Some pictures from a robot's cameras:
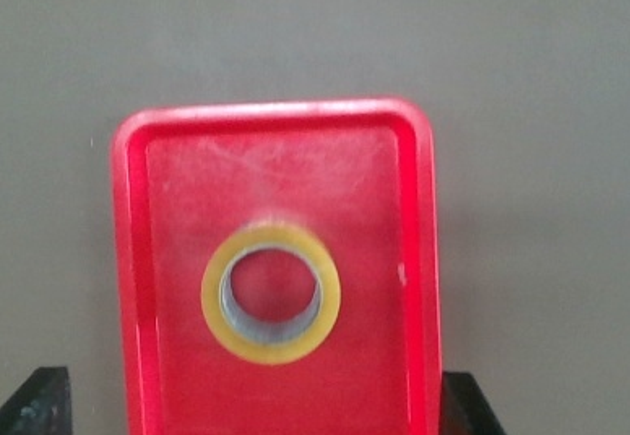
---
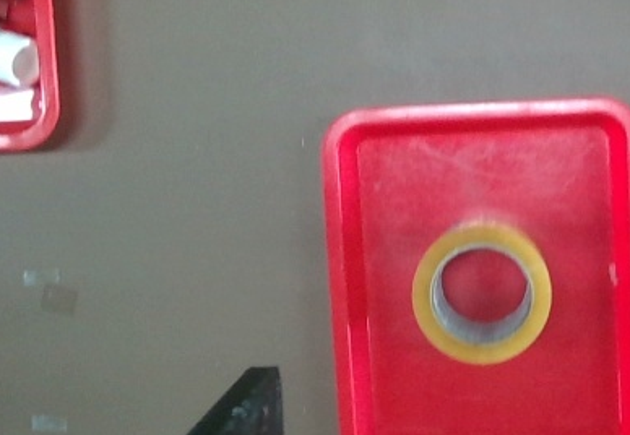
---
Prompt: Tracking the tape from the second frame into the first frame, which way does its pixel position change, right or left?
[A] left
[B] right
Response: [A]

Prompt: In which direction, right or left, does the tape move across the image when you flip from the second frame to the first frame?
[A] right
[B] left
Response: [B]

